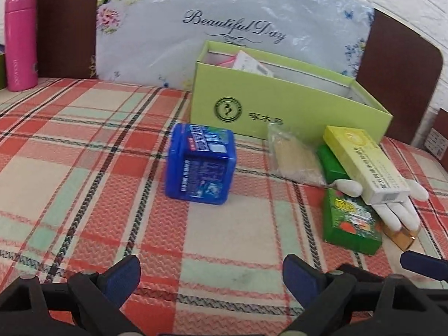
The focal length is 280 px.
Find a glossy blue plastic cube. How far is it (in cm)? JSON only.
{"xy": [201, 163], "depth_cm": 22.4}
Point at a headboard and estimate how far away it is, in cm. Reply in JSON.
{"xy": [66, 13], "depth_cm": 37.9}
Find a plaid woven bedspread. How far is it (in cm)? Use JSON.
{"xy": [73, 177], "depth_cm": 24.7}
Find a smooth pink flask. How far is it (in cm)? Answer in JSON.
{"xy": [20, 40], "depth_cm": 34.5}
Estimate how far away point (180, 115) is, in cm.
37.1
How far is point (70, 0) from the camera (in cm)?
36.4
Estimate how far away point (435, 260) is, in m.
0.184
